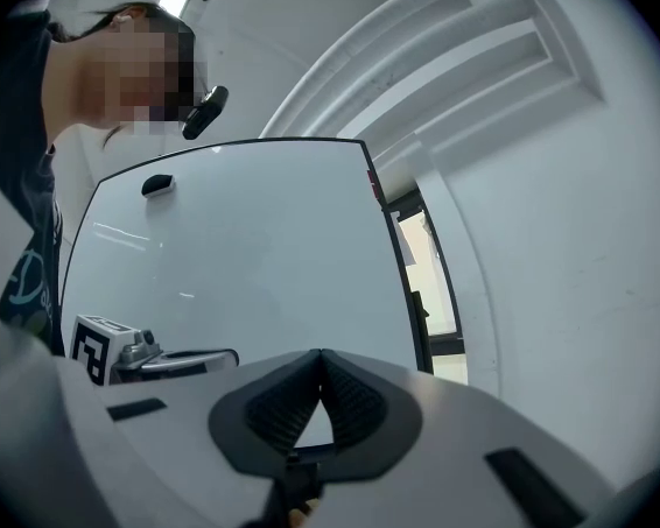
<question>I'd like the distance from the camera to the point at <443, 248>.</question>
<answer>619 mm.</answer>
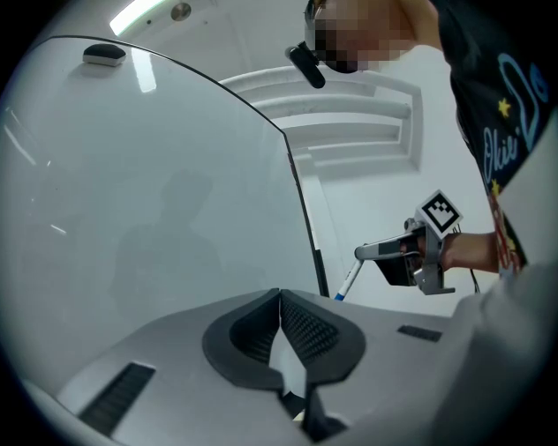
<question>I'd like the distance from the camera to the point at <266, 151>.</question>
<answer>398 mm.</answer>
